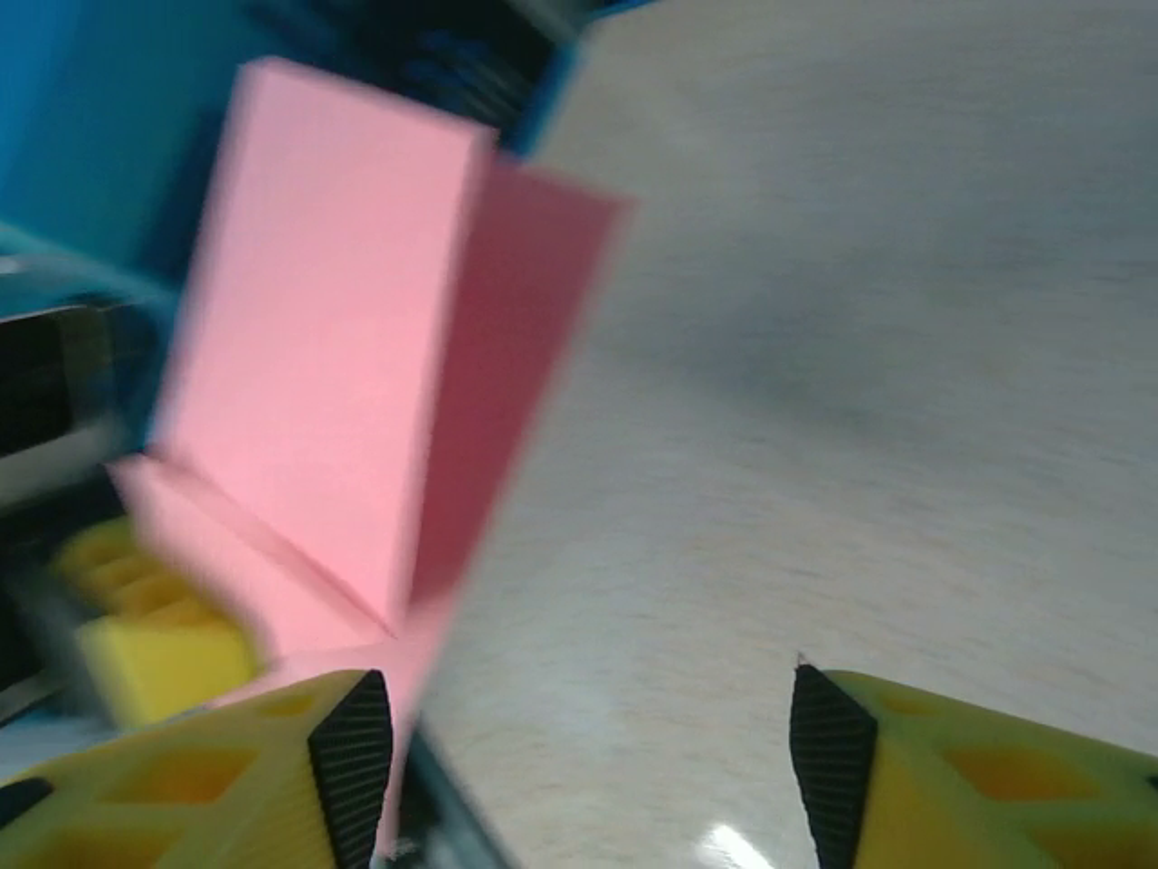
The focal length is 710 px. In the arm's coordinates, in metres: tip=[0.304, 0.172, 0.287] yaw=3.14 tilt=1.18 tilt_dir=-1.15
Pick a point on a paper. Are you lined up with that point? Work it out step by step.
Paper: at (326, 344)
Going straight down, the gripper lands at: (1115, 807)
Error right in the image: about -0.047 m
Error up in the image: about 0.072 m
Image right, in the arm's axes = (cos(yaw), sin(yaw)) = (cos(3.14), sin(3.14)) = (-1.000, 0.002)
Image up, in the arm's axes = (-sin(yaw), cos(yaw)) = (-0.002, -1.000)
Move = error right * image right + error up * image up = -0.047 * (-1.000, 0.002) + 0.072 * (-0.002, -1.000) = (0.047, -0.072) m
Target = tip + move = (0.304, 0.172) + (0.047, -0.072) = (0.351, 0.100) m
Distance to move = sqrt(0.047^2 + (-0.072)^2) = 0.086 m
Lined up (within 0.02 m)? 0.086 >= 0.02, so no
